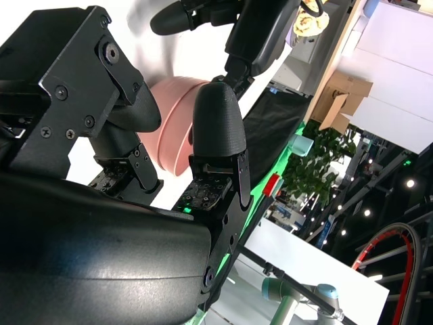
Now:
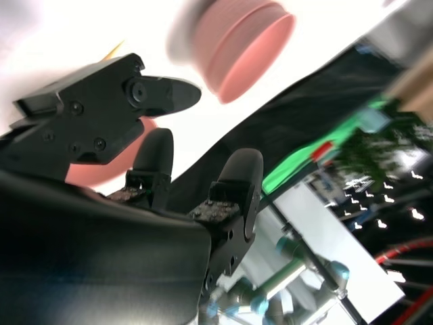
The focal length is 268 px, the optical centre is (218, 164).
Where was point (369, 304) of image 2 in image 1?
[365, 313]
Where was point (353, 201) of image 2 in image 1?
[311, 219]
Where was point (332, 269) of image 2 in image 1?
[320, 293]
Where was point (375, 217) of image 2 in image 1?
[335, 228]
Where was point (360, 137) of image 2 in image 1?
[297, 160]
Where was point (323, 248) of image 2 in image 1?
[303, 274]
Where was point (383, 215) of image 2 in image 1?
[341, 223]
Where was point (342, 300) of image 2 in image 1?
[342, 321]
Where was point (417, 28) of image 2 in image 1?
[305, 64]
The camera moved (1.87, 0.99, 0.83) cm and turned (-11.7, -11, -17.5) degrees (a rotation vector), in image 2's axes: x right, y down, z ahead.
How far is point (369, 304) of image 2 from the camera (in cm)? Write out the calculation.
Match in image 1: (365, 313)
Lens distortion: small
With the camera's turn undone = (365, 313) rotated by (11.7, 11, 17.5) degrees = (372, 304)
Parallax in x = 372 - 369 = 3 px, too small to triangulate
Estimated depth ≈ 184.5 cm
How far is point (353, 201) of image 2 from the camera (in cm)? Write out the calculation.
Match in image 1: (311, 219)
Lens distortion: small
With the camera's turn undone = (311, 219) rotated by (11.7, 11, 17.5) degrees = (354, 201)
Parallax in x = 354 - 353 = 1 px, too small to triangulate
Estimated depth ≈ 488.4 cm
